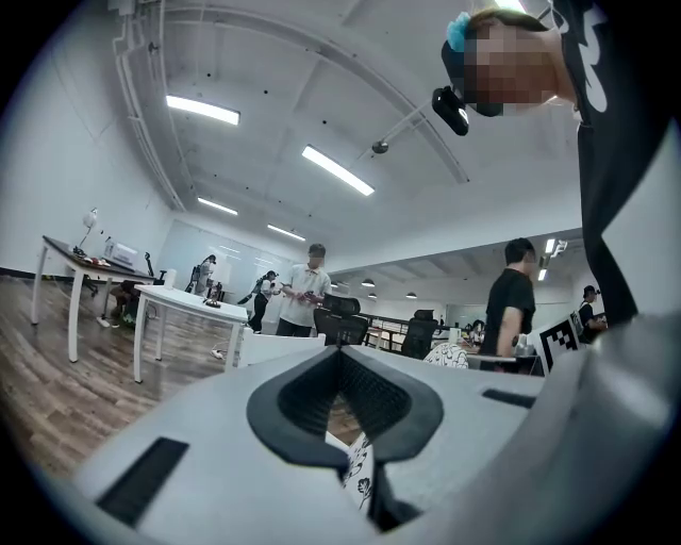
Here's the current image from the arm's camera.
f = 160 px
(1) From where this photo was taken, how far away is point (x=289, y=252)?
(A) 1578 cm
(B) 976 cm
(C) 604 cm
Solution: C
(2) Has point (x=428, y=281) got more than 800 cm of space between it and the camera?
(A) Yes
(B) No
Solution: B
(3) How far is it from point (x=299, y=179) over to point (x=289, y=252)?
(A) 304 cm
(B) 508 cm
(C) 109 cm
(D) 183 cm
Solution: A
